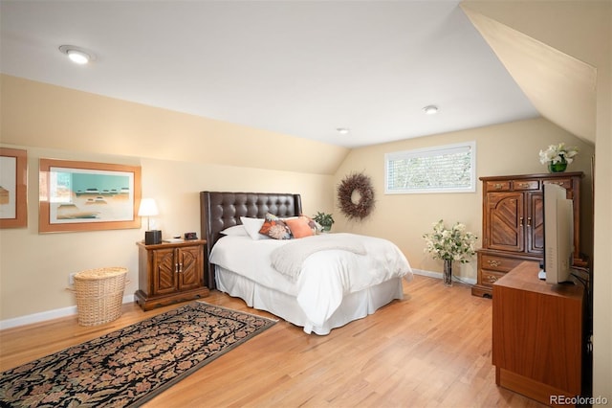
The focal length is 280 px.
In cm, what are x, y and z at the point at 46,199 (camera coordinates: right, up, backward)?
(-278, 5, -299)

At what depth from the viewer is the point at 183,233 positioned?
13.3 ft

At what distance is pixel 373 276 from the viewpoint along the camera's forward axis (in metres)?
3.06

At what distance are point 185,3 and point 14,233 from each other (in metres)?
2.98

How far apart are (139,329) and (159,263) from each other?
82 cm

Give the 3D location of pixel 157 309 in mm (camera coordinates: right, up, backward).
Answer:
(-1737, -1234, -3262)

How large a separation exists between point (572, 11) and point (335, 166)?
4.71 m

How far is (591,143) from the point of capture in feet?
10.1

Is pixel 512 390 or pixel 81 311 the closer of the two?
pixel 512 390

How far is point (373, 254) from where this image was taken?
125 inches

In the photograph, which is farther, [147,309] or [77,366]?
[147,309]

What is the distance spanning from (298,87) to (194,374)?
8.53 ft

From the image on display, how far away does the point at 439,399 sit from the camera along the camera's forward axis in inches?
70.1

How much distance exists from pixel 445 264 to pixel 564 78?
10.3 ft

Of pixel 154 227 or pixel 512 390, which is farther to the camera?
pixel 154 227

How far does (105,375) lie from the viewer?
2006 millimetres

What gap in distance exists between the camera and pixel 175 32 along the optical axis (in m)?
1.83

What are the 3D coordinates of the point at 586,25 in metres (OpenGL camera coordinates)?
(1.33, 0.84, -1.32)

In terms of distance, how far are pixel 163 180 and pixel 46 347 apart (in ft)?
7.03

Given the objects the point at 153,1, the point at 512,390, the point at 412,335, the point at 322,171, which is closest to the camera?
the point at 153,1

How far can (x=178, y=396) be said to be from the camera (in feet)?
5.94

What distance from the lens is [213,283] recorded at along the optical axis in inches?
157

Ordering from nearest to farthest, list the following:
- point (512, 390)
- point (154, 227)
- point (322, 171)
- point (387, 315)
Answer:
point (512, 390) → point (387, 315) → point (154, 227) → point (322, 171)
